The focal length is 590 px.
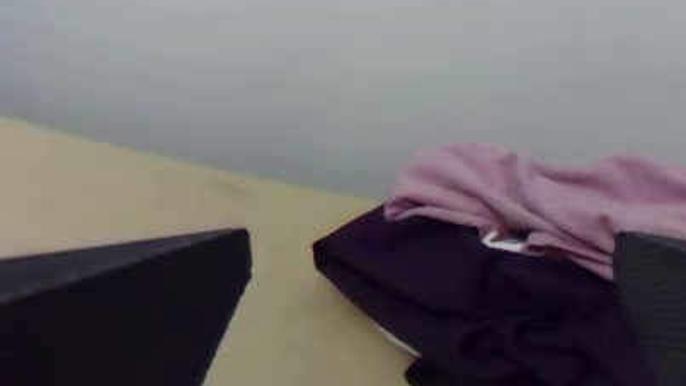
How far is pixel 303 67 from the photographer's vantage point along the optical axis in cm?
60.0

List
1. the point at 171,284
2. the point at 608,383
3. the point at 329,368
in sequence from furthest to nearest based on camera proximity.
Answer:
1. the point at 329,368
2. the point at 608,383
3. the point at 171,284

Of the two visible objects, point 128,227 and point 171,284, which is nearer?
point 171,284

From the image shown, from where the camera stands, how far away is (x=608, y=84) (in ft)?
2.07

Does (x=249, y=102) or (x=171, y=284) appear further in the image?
(x=249, y=102)

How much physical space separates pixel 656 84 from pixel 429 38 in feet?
0.98

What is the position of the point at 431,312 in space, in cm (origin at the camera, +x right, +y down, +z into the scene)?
(4.9, 6.9, 32.7)

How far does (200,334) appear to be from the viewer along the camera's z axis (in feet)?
0.30

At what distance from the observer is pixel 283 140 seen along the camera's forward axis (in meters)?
0.63

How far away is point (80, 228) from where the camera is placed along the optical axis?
397 mm

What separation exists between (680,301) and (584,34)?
1.992 feet

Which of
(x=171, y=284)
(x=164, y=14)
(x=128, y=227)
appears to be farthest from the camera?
(x=164, y=14)

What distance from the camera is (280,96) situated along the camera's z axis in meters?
0.61

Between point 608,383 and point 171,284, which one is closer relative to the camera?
point 171,284

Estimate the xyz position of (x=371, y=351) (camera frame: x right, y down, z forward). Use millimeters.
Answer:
(15, 97, 349)

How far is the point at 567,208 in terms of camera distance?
12.47 inches

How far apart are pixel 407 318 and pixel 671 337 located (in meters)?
0.26

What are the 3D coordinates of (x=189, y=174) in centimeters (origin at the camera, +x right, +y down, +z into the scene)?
(-14.4, -1.4, 53.7)

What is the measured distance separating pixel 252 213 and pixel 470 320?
0.24 m

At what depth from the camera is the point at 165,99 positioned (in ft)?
1.97

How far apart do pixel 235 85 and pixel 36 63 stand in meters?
0.23

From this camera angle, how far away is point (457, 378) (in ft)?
0.98
